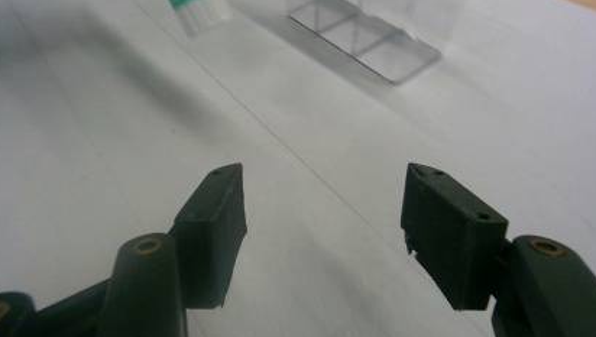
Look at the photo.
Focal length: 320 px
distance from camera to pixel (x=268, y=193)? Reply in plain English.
The z-distance from the camera to pixel (x=268, y=193) is 6.9 inches.

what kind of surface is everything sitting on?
a flat white surface with thin lines

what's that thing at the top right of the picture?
it looks like a clear plastic container or rack with dividers.

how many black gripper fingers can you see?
there are two black gripper fingers.

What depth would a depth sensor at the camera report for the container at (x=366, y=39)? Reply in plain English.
The distance from the camera to the container at (x=366, y=39) is 10.0 inches.

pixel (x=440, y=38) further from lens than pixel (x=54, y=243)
yes

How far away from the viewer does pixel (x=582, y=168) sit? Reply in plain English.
The scene depth at pixel (x=582, y=168) is 7.2 inches.

